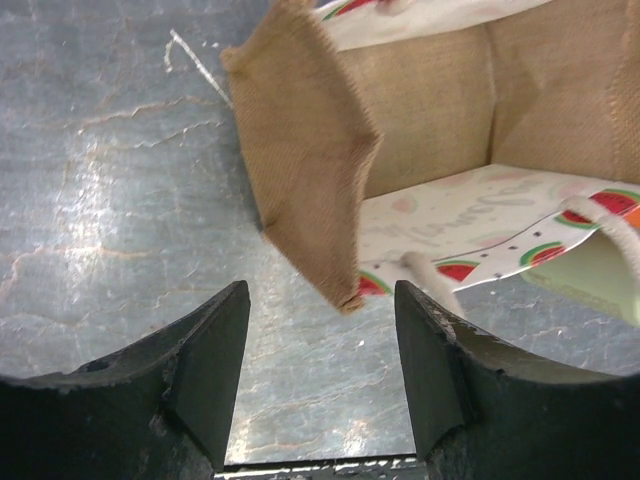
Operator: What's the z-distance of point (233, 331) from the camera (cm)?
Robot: roughly 12.4 cm
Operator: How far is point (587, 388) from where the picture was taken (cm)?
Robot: roughly 4.2 cm
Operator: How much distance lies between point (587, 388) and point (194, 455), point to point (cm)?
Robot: roughly 8.1 cm
